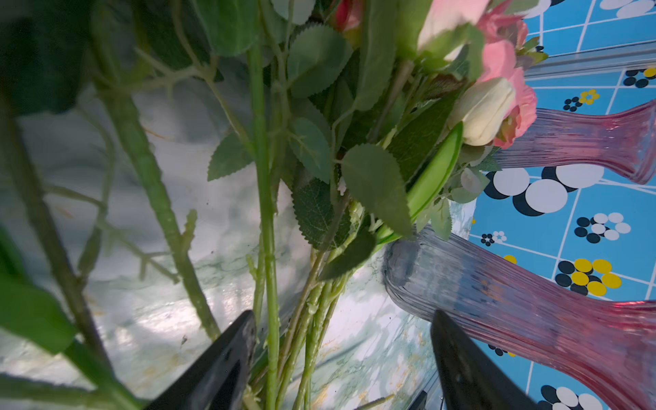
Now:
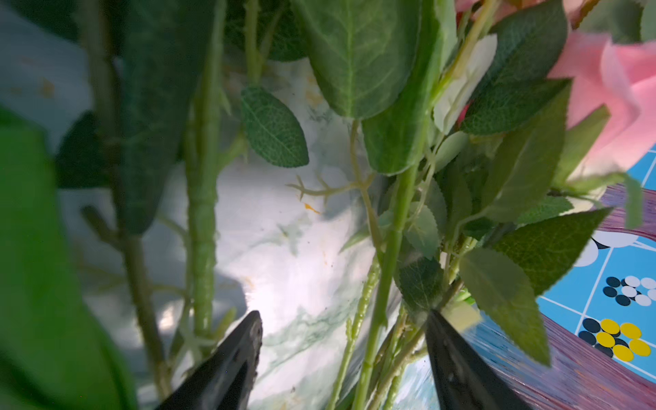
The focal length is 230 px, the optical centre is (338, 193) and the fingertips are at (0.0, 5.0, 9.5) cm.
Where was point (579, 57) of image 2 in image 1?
out of view
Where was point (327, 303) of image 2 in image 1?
[213, 246]
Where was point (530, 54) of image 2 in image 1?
out of view
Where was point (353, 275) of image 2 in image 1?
[248, 217]
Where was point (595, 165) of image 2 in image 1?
[443, 20]
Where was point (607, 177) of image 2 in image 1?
[457, 33]
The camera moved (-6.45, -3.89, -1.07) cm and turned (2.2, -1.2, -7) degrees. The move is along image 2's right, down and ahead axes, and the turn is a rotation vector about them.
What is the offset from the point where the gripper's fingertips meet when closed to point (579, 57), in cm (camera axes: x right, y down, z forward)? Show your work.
Same point in image 1: out of view, so can't triangulate
Depth by eye ~ 9.3 cm
Right of the camera ~ 9.8 cm
Down from the camera ~ -5.2 cm
Offset = (right, down, depth) - fingertips = (9.8, -5.2, 9.3) - (0.0, 5.0, 9.5) = (9.8, -10.2, -0.2) cm
Is that point where the fingertips would close? no
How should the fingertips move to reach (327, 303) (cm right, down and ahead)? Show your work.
Same point in image 1: (213, 246)
Lens distortion: small
Without the rotation = (213, 246) rotated by (-2.2, 1.2, 7) degrees = (212, 239)
Shift in x = 212 - 327 = -115 px
Pixels from centre = 212 - 338 = -126 px
Depth = (focal length * move right - pixels from centre * move ahead) / shift = (230 * (-6.45) - (-126) * (-1.07)) / (-115) = (-1483.5 - 134.82) / (-115) = -1618.32 / (-115) = 14.1 cm
Right of the camera ~ -0.7 cm
Down from the camera ~ 6.4 cm
Offset = (right, down, depth) - fingertips = (-0.7, 6.4, 14.1) - (0.0, 5.0, 9.5) = (-0.7, 1.4, 4.6) cm
Is that point where the fingertips would close? no
